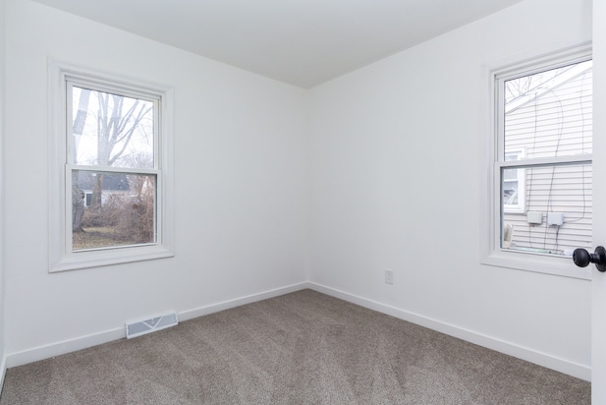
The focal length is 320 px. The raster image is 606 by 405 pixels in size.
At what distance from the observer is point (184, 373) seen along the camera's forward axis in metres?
2.07

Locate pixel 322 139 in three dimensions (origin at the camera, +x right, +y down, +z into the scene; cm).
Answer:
(23, -74, 377)

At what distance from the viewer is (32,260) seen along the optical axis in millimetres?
2215

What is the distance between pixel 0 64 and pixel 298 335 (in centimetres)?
271

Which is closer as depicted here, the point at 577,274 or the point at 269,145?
the point at 577,274

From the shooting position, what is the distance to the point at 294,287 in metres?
3.82

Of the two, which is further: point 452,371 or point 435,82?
point 435,82

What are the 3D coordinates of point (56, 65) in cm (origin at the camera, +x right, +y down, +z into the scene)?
(-177, -98, 229)

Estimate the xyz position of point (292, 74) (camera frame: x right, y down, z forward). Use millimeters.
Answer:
(-118, -1380, 3481)

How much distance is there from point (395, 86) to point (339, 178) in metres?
1.09

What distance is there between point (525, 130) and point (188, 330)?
3.04 metres

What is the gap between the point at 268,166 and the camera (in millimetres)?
3593

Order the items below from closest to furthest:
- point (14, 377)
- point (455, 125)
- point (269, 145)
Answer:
point (14, 377) < point (455, 125) < point (269, 145)

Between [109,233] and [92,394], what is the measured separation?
4.06ft

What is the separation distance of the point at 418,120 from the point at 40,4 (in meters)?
2.98

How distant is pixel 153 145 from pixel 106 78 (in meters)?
0.63

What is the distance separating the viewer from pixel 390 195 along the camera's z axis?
307 centimetres

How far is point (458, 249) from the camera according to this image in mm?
2599

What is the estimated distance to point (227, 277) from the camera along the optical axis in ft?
10.7

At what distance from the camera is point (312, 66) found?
10.8 ft

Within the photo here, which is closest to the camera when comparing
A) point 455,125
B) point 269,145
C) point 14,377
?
point 14,377

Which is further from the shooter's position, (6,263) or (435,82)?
(435,82)

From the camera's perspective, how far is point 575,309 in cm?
205
